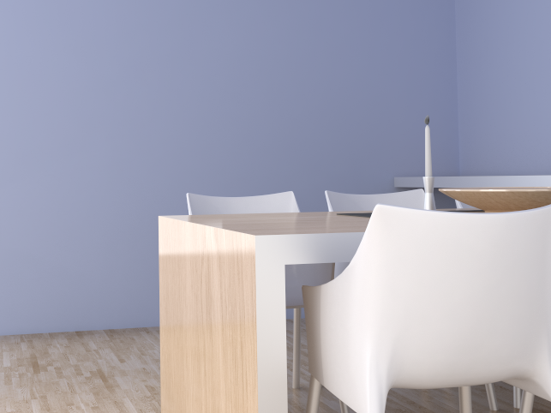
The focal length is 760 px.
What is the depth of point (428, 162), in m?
2.729
